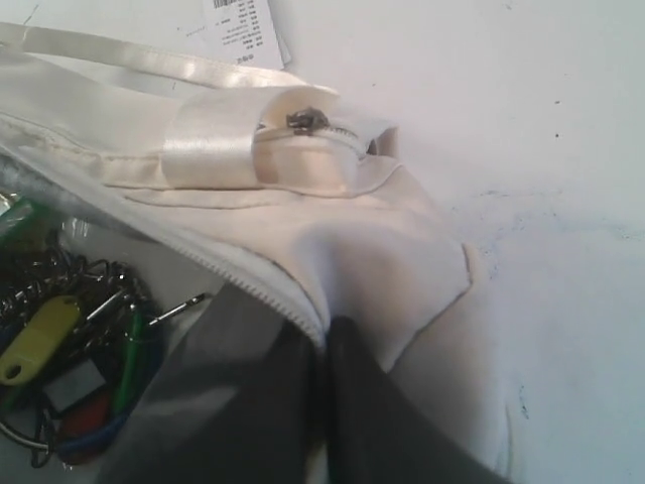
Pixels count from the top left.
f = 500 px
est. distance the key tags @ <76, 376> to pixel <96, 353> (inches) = 0.5
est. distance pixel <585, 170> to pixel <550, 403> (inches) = 5.3
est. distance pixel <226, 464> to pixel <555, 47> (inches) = 13.2
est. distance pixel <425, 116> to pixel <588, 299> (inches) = 5.7
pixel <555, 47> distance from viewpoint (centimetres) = 32.1
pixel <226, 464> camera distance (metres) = 0.061
